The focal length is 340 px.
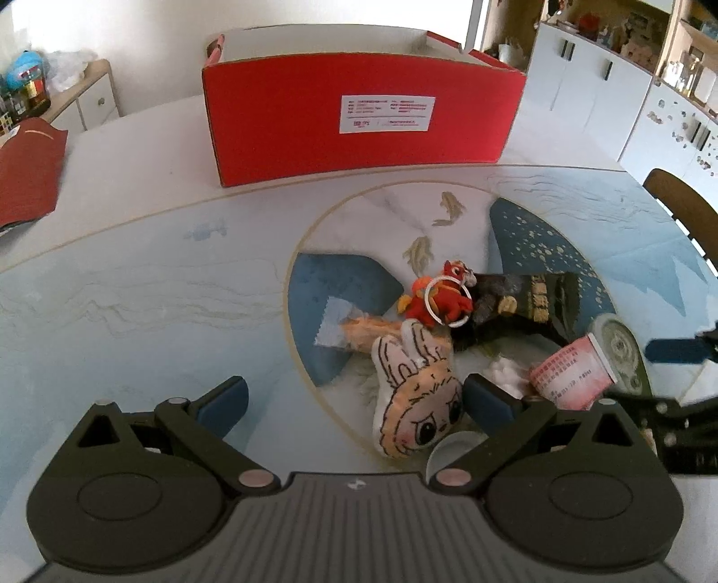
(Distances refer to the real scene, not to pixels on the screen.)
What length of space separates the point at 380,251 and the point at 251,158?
0.129 meters

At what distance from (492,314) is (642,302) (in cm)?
18.7

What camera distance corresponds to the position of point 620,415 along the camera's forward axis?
0.065 m

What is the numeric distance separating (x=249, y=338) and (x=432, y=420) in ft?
0.343

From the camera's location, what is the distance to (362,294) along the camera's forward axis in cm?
19.9

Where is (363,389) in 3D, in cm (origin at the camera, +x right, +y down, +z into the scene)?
(0.4, 4.5, 16.3)

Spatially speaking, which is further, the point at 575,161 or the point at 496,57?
the point at 496,57

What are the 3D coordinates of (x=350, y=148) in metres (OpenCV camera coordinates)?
(-0.004, -0.125, 0.261)

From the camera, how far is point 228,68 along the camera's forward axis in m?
0.175

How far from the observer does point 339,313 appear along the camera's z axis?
174 millimetres

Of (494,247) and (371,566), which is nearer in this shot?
(371,566)

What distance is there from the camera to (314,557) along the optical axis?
39 millimetres

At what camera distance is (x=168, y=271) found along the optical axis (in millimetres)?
200

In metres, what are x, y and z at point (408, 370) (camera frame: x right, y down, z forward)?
(0.021, 0.029, 0.132)

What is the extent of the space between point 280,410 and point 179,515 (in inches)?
4.37

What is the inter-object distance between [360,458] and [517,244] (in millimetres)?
196

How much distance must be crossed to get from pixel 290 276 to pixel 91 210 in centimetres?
22.6

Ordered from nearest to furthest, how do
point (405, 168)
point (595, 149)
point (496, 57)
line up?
point (405, 168) < point (595, 149) < point (496, 57)

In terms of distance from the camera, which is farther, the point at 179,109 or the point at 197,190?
the point at 179,109

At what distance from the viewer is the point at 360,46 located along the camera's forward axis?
34.6 centimetres

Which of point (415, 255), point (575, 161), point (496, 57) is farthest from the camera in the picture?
point (496, 57)

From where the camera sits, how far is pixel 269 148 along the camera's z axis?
240 mm

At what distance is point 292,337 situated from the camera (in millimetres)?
179
